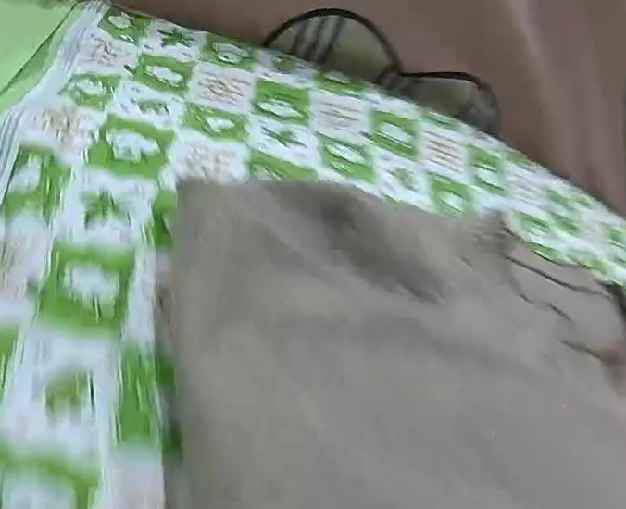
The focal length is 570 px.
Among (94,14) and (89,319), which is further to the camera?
(94,14)

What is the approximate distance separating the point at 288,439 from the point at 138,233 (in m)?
0.117

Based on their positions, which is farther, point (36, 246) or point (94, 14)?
point (94, 14)

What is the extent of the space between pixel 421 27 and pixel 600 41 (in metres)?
0.164

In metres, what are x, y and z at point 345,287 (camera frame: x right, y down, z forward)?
(0.015, 0.014, 0.257)

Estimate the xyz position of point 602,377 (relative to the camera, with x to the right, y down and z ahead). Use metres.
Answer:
(0.179, 0.063, 0.311)

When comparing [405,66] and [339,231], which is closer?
[339,231]

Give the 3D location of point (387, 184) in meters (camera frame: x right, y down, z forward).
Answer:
(0.048, -0.045, 0.361)

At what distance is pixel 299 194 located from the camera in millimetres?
291

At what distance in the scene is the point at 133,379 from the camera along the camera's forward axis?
19.0 cm

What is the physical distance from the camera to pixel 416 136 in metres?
0.422

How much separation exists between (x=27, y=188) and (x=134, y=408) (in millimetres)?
125

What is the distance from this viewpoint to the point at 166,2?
0.408m

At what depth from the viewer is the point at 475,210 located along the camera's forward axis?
0.391 m

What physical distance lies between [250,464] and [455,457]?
8.3 centimetres

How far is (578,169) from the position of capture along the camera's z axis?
495 mm

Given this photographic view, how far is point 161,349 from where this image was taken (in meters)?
0.206

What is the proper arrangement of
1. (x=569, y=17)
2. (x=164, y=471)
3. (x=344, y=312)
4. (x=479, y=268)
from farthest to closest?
(x=569, y=17) > (x=479, y=268) > (x=344, y=312) > (x=164, y=471)

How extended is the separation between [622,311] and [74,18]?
0.450m

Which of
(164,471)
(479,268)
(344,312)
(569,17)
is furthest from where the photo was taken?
(569,17)

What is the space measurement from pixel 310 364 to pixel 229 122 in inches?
7.25

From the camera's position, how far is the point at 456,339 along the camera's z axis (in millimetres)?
263

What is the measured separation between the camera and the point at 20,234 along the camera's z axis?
219 mm
